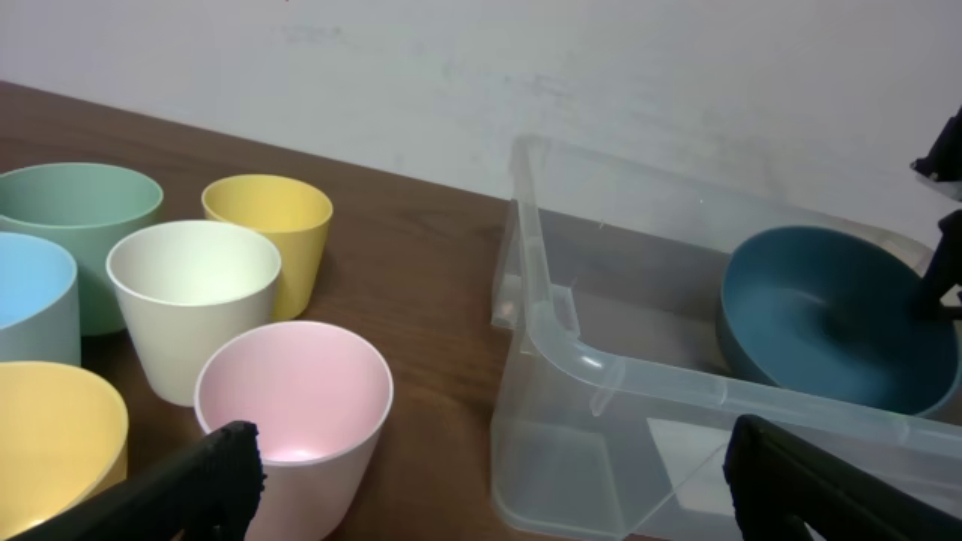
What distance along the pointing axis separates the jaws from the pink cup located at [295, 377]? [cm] 12.0 centimetres
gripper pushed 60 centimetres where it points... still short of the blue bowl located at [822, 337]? no
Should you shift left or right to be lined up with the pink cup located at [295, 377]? left
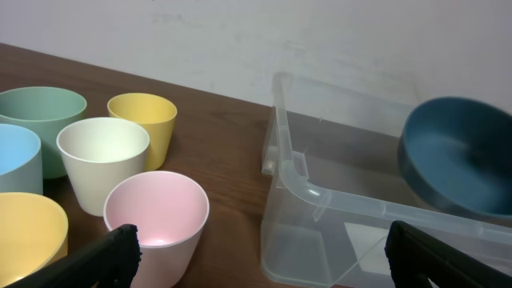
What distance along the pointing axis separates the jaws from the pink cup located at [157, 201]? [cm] 12.0 centimetres
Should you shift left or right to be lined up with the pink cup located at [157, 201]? left
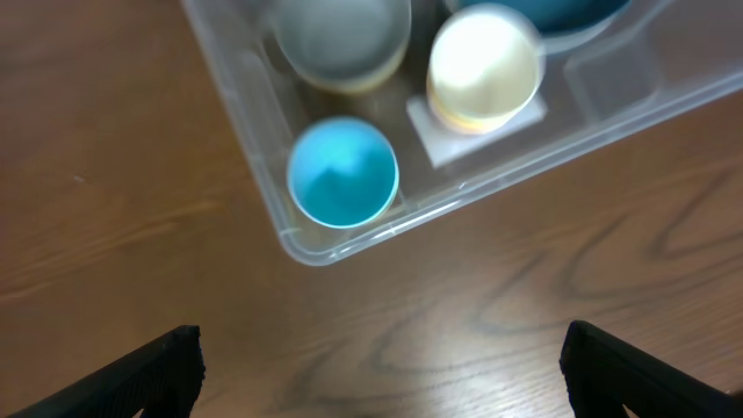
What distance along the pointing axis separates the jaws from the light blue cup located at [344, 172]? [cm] 22.3 centimetres
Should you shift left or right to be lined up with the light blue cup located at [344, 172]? left
